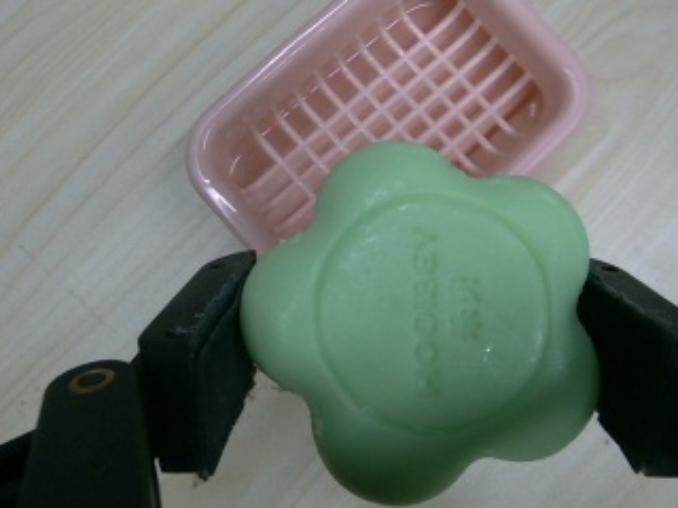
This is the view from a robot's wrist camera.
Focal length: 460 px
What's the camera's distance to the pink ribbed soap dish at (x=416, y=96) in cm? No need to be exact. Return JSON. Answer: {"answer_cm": 17}
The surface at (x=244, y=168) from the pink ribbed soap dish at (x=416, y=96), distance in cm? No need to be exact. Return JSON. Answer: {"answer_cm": 7}
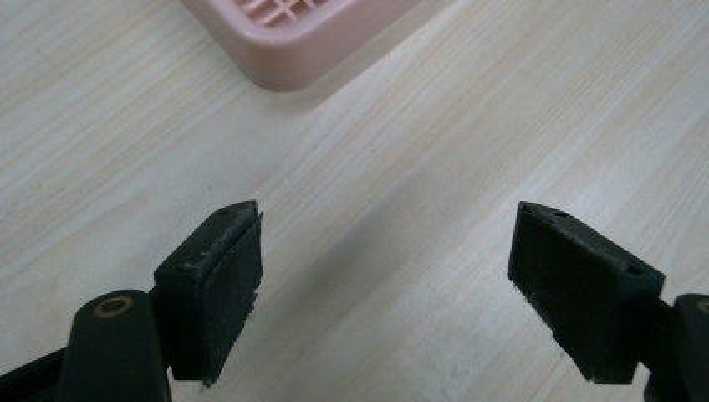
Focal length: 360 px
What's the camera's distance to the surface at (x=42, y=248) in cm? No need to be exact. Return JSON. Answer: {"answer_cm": 14}
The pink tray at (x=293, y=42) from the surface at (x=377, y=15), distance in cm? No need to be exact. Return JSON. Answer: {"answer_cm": 5}
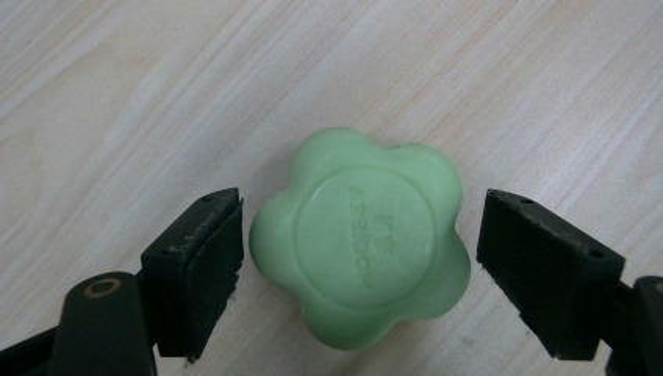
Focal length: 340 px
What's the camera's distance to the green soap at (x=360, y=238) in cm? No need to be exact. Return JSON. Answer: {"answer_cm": 9}
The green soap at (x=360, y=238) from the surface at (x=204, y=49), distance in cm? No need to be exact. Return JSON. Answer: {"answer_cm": 10}
